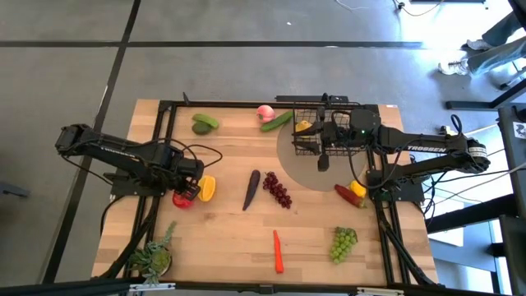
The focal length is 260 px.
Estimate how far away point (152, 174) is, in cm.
89.6
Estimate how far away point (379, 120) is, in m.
0.653
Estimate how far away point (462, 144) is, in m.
0.666
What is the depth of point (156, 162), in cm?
72.1
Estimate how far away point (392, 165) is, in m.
0.909
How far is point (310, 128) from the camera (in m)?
0.755
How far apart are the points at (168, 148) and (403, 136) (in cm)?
65.1
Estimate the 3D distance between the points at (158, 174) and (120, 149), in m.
0.208
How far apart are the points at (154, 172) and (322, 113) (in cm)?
59.3
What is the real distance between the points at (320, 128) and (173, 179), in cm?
48.2
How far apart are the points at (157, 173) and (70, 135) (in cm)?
27.5
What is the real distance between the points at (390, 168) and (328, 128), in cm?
37.9
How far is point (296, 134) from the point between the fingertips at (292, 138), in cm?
1.7
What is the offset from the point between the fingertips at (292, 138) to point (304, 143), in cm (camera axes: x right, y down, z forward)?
3.3, 1.5, -2.0
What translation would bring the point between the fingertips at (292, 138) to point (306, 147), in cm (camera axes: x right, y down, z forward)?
4.1, 2.7, -0.3
